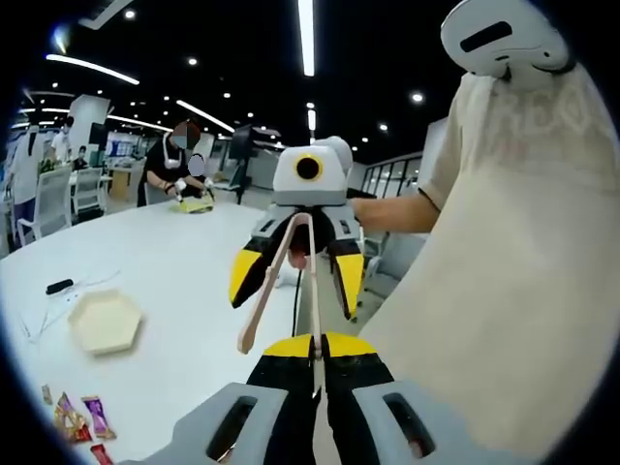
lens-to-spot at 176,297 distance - 45.2 cm
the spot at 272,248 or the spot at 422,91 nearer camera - The spot at 272,248
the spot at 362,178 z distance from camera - 594.0 cm
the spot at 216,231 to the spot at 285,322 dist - 73.9 cm
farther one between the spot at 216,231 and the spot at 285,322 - The spot at 216,231
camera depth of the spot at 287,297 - 63.1 cm
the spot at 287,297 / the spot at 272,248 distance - 49.4 cm
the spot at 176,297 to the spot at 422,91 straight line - 345.2 cm
